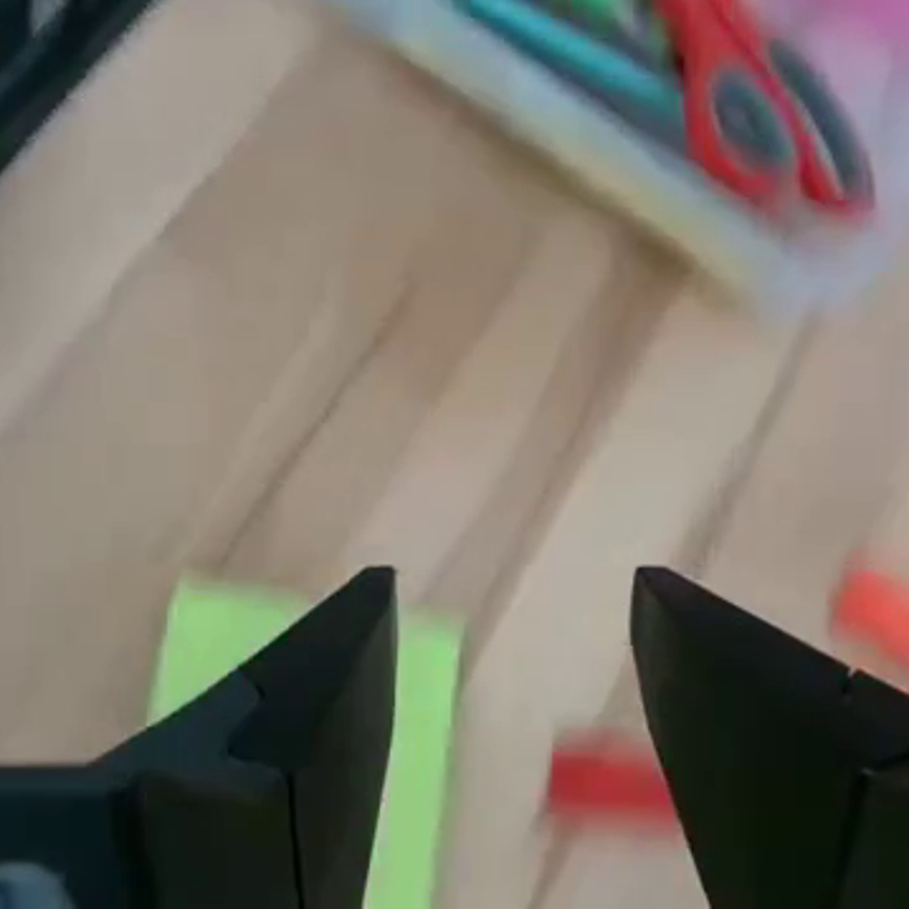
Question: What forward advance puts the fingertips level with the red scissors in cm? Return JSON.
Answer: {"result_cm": 16.8}

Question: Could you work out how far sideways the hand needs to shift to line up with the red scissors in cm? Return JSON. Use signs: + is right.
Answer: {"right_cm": 9.0}

